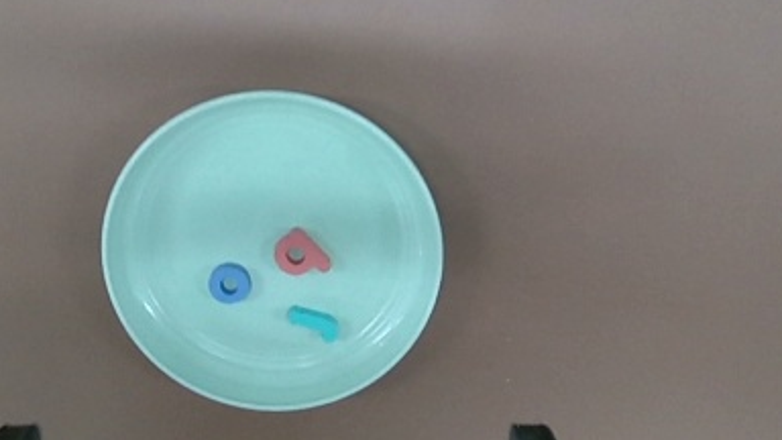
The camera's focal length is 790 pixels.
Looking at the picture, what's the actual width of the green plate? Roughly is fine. about 20 cm
